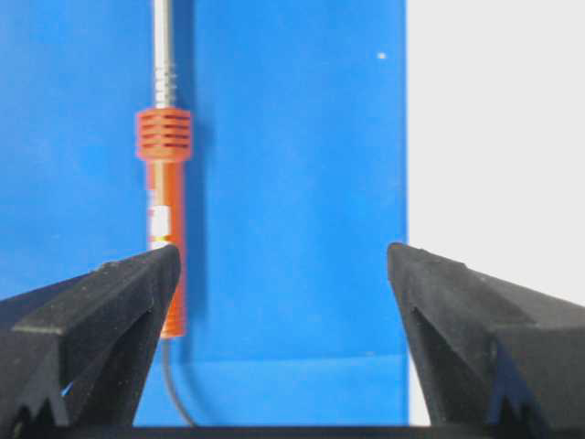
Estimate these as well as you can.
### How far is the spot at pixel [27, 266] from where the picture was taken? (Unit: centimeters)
29.2

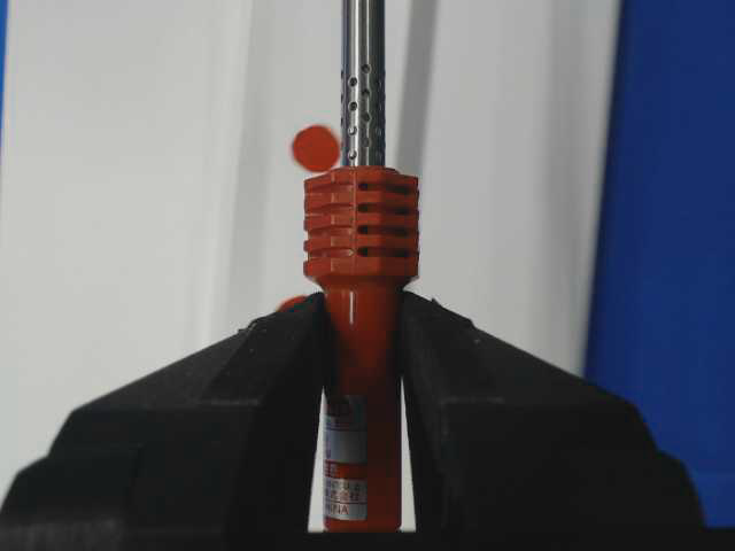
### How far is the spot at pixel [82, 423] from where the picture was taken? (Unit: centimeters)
7.9

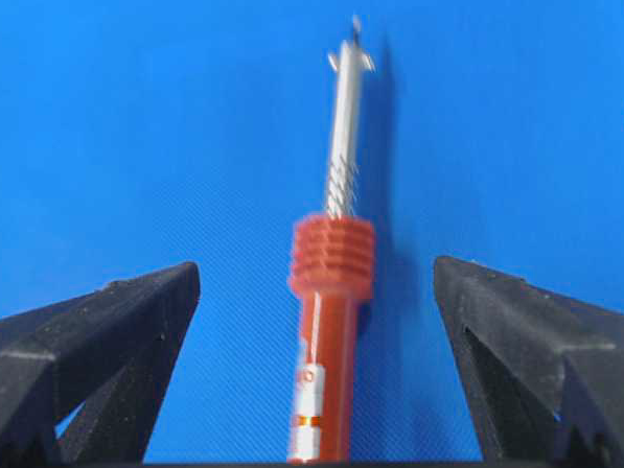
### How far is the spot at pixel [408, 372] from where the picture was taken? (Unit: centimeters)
19.8

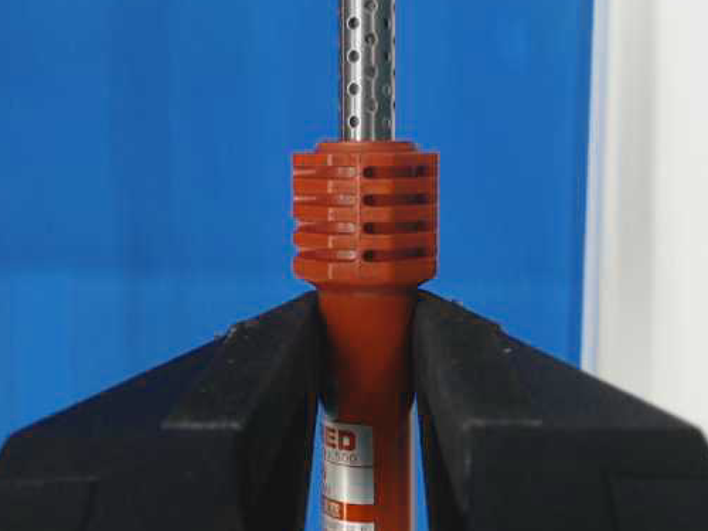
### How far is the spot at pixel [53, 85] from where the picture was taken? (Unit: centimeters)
28.9

